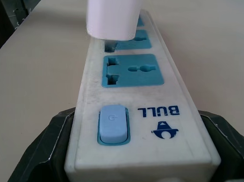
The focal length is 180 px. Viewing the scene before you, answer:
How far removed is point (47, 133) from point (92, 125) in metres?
0.02

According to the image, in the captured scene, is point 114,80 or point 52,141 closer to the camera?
point 52,141

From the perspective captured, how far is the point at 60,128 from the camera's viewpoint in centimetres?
6.9

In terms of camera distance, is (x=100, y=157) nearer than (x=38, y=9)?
Yes

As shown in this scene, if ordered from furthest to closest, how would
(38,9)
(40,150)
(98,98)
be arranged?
(38,9)
(98,98)
(40,150)

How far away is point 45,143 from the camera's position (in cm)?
6.2

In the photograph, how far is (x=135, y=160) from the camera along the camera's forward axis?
6.0cm

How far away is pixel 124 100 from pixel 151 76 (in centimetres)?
2.3

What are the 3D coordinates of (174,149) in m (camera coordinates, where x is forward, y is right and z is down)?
(0.063, 0.019, 0.021)

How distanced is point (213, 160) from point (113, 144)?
3.5 centimetres

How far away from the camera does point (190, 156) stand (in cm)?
6.1

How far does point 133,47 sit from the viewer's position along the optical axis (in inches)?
4.76

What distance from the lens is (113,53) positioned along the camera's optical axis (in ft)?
0.38

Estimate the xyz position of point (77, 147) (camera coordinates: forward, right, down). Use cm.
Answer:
(6.4, -1.6, 2.1)

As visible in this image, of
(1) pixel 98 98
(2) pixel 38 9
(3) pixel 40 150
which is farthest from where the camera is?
(2) pixel 38 9

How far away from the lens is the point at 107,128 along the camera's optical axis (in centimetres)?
6.7

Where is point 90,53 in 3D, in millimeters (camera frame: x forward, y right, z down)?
(118, -21, -25)

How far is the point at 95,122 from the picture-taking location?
72 mm

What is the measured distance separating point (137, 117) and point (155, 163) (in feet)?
0.07

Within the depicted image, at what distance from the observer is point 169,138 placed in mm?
66
